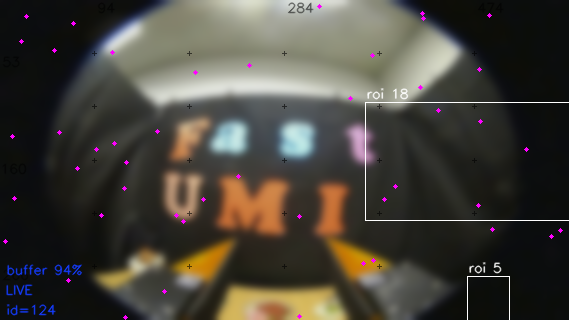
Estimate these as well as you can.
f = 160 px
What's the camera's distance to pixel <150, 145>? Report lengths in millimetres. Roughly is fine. It's 840 mm away.
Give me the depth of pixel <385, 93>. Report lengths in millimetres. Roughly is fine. I'd estimate 1550 mm.
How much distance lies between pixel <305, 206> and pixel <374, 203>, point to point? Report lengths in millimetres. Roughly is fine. Straight line: 399 mm.
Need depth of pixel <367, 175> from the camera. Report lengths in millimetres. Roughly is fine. It's about 821 mm away.
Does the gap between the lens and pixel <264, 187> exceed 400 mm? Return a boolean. true
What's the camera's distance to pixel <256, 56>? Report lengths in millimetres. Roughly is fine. I'd say 1544 mm.
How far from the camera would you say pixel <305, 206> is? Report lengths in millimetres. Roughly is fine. About 760 mm from the camera.
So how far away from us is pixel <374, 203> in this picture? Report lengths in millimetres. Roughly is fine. It's about 769 mm away.
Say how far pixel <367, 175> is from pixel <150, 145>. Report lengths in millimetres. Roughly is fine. About 1400 mm.
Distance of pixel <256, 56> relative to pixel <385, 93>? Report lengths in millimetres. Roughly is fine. I'd say 1623 mm.
